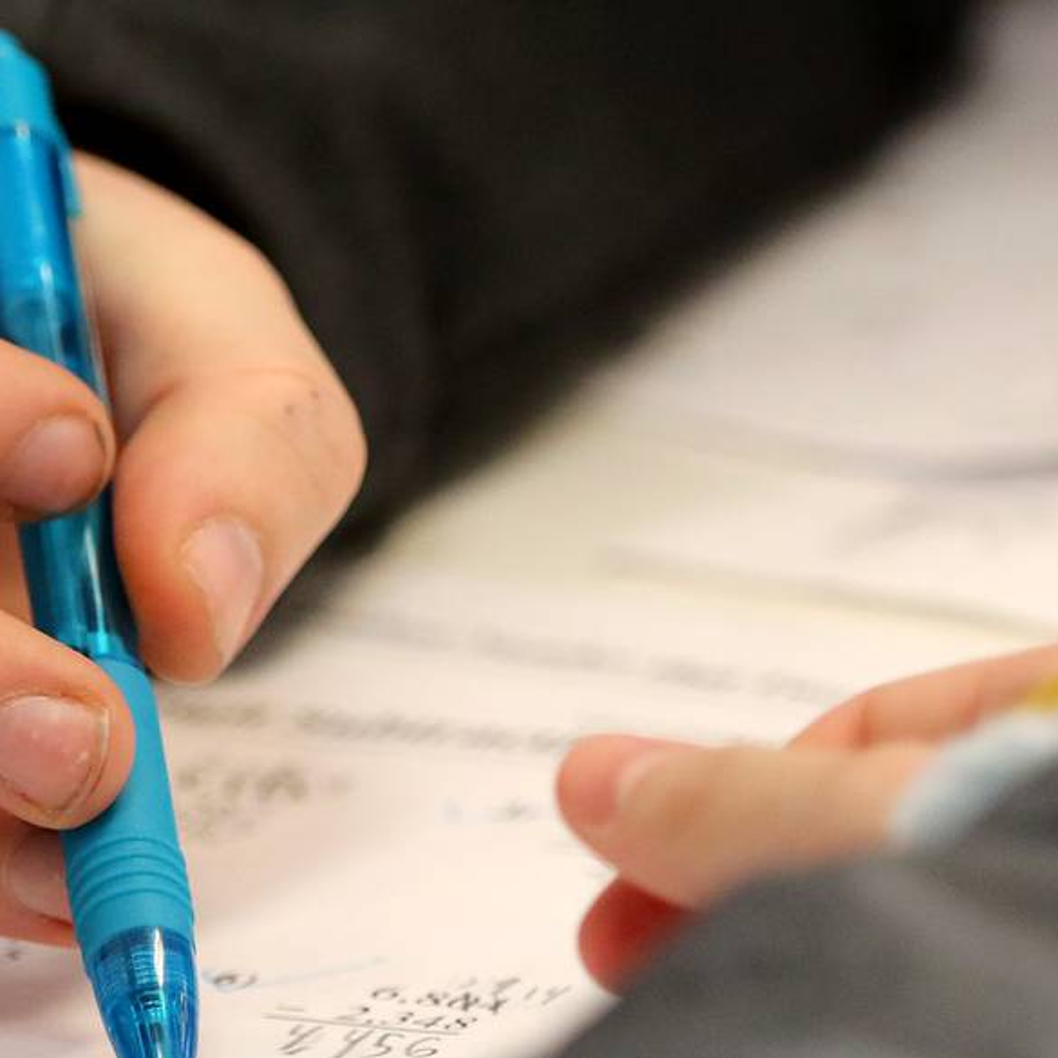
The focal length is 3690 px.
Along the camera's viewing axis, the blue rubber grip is 0.430 m out.
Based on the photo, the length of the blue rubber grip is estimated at 0.035 m.
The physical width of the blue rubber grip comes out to 0.013 m.
